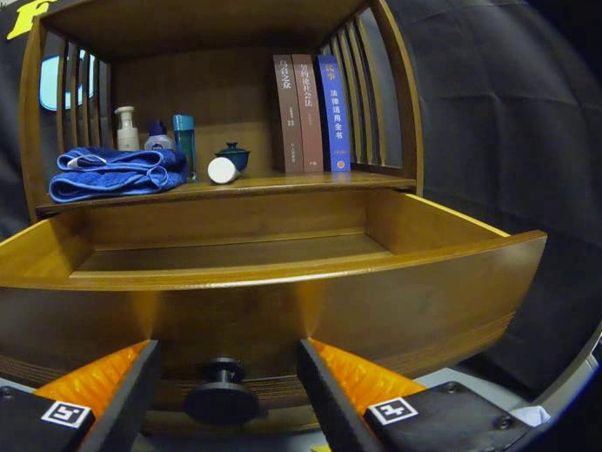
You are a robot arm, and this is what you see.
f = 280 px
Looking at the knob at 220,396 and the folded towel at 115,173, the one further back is the folded towel.
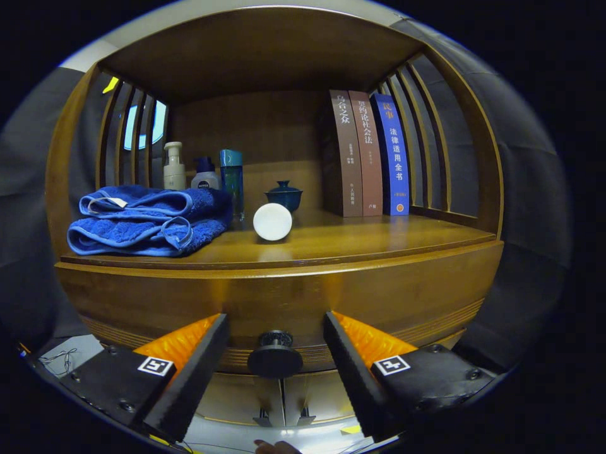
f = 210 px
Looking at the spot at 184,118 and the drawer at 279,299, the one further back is the spot at 184,118.
